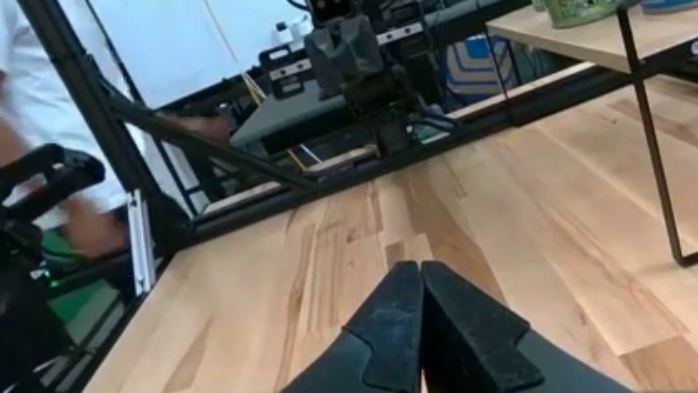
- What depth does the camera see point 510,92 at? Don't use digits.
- Eight hundred thirty-six millimetres
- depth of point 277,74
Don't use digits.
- Five hundred ninety-four millimetres
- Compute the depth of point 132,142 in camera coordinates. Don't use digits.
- Seven hundred forty-eight millimetres
